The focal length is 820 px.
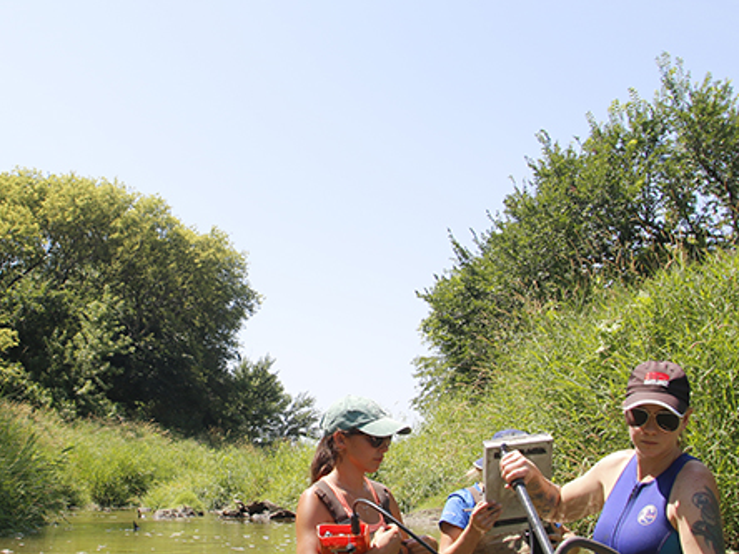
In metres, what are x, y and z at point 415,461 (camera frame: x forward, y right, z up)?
(16.08, 0.87, -3.62)

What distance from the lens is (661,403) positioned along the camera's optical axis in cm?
339

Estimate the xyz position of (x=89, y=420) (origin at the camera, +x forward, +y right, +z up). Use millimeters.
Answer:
(37551, -13378, -6834)

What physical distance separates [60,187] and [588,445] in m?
45.0

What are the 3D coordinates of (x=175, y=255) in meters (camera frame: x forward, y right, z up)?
(51.61, -12.53, 1.40)

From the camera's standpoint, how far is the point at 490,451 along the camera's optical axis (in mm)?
4020

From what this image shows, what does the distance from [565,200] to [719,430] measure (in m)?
16.6

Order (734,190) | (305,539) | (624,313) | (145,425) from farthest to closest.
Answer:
(145,425), (734,190), (624,313), (305,539)

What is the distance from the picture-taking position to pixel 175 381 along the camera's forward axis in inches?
1957

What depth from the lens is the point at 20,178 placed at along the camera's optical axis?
4816 cm

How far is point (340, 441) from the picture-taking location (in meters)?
4.49

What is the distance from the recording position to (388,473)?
16.3 metres

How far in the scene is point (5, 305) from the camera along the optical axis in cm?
4128

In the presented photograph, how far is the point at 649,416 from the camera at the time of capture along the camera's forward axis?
3450 mm

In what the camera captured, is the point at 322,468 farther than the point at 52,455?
No

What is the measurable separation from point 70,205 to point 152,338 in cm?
953

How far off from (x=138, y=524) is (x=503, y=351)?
7.12 meters

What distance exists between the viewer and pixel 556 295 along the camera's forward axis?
70.8 feet

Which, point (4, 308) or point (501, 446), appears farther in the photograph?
point (4, 308)

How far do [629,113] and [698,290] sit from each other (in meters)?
19.2

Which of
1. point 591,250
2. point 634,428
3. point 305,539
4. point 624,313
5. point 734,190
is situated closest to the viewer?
point 634,428

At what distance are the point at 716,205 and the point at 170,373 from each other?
33897 millimetres

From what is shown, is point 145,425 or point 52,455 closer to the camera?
point 52,455
